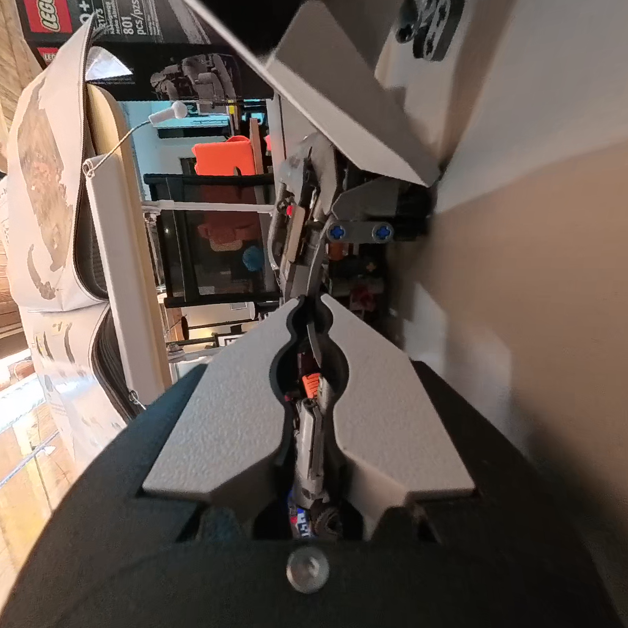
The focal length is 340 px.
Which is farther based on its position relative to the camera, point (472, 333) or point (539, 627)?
point (472, 333)

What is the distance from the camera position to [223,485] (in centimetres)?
6.2

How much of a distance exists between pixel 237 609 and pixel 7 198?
0.515m

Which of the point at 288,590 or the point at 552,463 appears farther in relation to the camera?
the point at 552,463

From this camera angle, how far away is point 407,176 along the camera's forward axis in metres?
0.109

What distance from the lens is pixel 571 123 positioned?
6.9 cm

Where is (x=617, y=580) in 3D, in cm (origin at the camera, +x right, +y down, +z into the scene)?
(6.1, 5.4, 6.6)

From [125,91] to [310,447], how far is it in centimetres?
48.0

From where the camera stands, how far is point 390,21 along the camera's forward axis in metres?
0.086

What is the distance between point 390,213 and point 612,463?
91mm

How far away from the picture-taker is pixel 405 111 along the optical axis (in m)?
0.132

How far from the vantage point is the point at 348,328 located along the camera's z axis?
0.109 metres

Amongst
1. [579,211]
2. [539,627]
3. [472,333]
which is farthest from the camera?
[472,333]

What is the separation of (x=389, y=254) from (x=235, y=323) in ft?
12.051

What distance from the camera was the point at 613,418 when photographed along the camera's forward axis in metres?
0.065

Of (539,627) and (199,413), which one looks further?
(199,413)

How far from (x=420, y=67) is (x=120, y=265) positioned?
26.0 cm

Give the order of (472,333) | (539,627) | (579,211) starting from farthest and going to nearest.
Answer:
(472,333)
(579,211)
(539,627)

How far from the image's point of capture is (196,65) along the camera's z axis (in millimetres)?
419

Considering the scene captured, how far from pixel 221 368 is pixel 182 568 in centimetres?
5.0

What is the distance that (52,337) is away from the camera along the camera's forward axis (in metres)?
0.354

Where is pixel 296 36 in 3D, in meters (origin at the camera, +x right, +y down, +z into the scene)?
(-0.004, -0.056, 0.073)

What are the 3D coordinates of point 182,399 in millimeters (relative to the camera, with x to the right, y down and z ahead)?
(-32, 21, 82)
